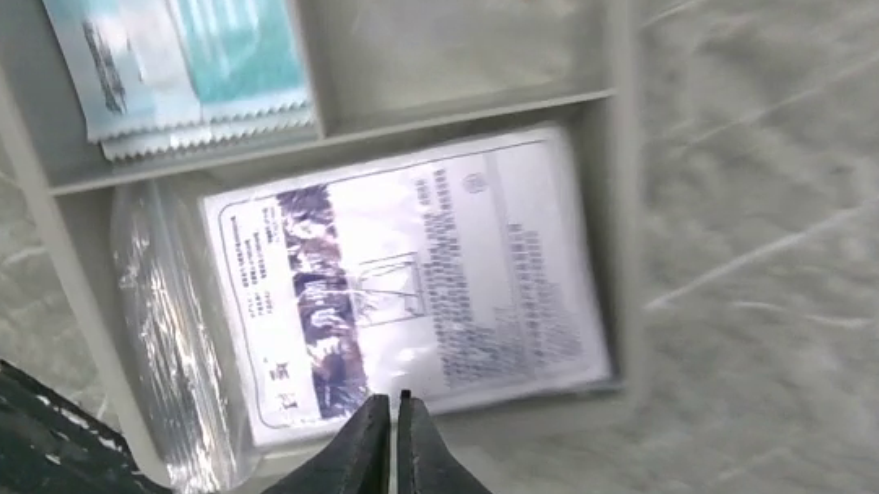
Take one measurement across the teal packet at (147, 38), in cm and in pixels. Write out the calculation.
Real size ≈ 5.8 cm
Endpoints: (59, 43), (291, 31)
Apparent size = √((291 − 59)² + (43 − 31)²) = 232 px
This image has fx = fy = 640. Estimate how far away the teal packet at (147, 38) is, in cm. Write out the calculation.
Distance = focal length × real size / apparent size = 640 × 5.8 / 232 = 16.0 cm
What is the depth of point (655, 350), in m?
0.207
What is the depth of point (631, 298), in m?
0.162
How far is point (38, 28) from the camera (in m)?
0.153
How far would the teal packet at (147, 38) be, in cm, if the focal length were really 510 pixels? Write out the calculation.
Distance = focal length × real size / apparent size = 510 × 5.8 / 232 = 12.8 cm
